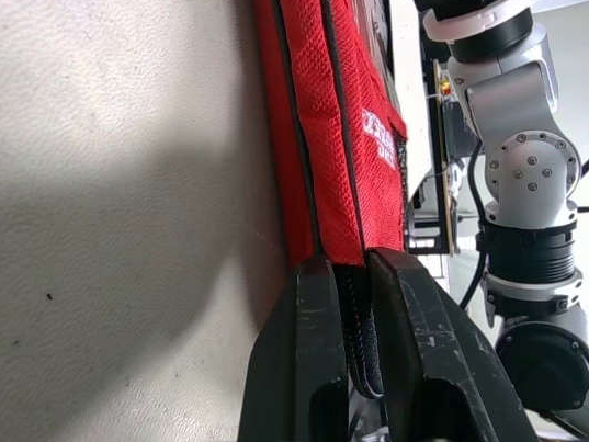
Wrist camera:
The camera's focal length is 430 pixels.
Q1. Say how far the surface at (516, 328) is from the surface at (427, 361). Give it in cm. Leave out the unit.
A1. 26.3

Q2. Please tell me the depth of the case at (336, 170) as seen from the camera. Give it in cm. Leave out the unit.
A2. 10.8

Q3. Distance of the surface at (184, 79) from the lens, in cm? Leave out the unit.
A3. 11.5

